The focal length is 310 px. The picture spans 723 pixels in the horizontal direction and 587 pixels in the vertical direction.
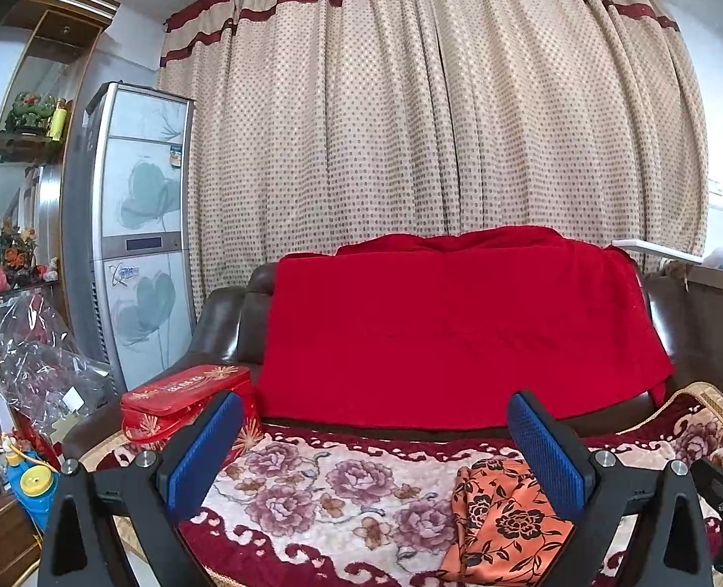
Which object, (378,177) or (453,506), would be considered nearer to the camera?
(453,506)

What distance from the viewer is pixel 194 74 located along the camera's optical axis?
1.200m

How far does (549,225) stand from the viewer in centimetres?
101.3

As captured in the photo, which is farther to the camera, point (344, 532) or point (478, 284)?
point (478, 284)

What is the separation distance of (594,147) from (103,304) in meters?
1.984

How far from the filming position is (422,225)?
111.0 centimetres

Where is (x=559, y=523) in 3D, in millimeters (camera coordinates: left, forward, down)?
(-287, 294, 337)

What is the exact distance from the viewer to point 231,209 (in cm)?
127.9

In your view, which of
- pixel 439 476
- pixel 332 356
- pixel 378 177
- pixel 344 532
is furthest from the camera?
pixel 378 177

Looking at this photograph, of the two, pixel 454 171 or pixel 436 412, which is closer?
pixel 436 412

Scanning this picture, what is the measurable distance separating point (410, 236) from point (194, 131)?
118.5cm

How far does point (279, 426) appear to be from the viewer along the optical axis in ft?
2.664

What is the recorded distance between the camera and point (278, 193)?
1.213 m

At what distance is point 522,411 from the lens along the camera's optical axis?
3.80 inches

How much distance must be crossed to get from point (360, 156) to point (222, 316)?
84.8 cm

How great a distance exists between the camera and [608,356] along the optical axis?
25.48 inches

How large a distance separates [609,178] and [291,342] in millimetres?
1354

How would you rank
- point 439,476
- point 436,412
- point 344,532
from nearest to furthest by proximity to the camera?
point 344,532 → point 439,476 → point 436,412

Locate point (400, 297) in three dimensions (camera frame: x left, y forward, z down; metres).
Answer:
(-0.116, 0.923, 0.011)

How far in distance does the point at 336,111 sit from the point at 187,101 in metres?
0.800

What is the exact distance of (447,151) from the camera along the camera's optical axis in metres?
1.021

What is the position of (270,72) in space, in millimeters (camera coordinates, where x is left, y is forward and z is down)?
(423, 1124, -1009)

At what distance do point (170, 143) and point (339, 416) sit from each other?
1.361 metres
